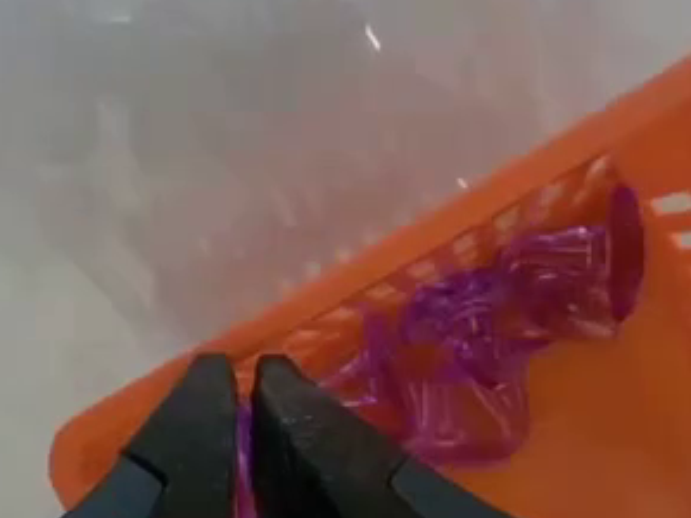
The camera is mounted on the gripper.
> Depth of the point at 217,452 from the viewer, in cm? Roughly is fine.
7cm
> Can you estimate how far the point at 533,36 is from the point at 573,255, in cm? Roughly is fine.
4cm
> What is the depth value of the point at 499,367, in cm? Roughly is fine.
16cm
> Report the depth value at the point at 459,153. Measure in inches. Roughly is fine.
6in
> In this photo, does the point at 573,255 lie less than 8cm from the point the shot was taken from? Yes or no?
no
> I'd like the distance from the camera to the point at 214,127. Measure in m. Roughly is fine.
0.14m
